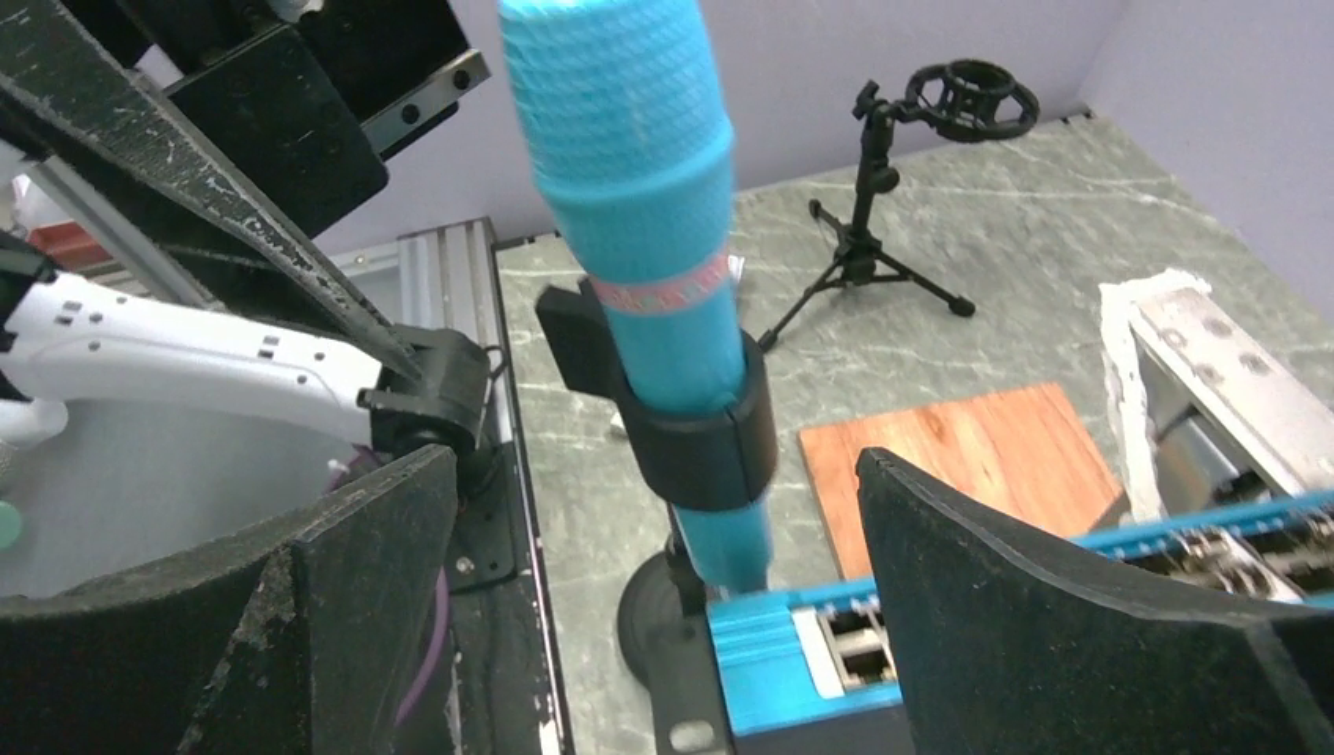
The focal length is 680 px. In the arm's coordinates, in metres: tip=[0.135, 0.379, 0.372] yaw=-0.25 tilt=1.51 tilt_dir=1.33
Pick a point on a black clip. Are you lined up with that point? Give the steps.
Black clip: pixel (702, 441)
Where the gripper would land, going straight down: (705, 736)
Gap right in the image ≈ 0.010 m
Gap up in the image ≈ 0.022 m
Image right, in the arm's axes = (cos(yaw), sin(yaw)) = (cos(-0.25), sin(-0.25)) = (0.969, -0.247)
Image up, in the arm's axes = (-sin(yaw), cos(yaw)) = (0.247, 0.969)
Move = gap right * image right + gap up * image up = 0.010 * (0.969, -0.247) + 0.022 * (0.247, 0.969) = (0.015, 0.019) m
Target = tip + move = (0.135, 0.379) + (0.015, 0.019) = (0.150, 0.398) m
Length of the move = sqrt(0.015^2 + 0.019^2) = 0.024 m
Lined up (within 0.02 m)? 0.024 >= 0.02, so no
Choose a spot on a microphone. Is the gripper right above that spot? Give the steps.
Microphone: pixel (637, 173)
Where the gripper would land, going straight down: (705, 736)
Gap right in the image ≈ 0.000 m
Gap up in the image ≈ 0.038 m
Image right, in the arm's axes = (cos(yaw), sin(yaw)) = (cos(-0.25), sin(-0.25)) = (0.969, -0.247)
Image up, in the arm's axes = (-sin(yaw), cos(yaw)) = (0.247, 0.969)
Move = gap right * image right + gap up * image up = 0.000 * (0.969, -0.247) + 0.038 * (0.247, 0.969) = (0.009, 0.037) m
Target = tip + move = (0.135, 0.379) + (0.009, 0.037) = (0.144, 0.416) m
Length of the move = sqrt(0.009^2 + 0.037^2) = 0.038 m
Lined up (within 0.02 m)? 0.038 >= 0.02, so no
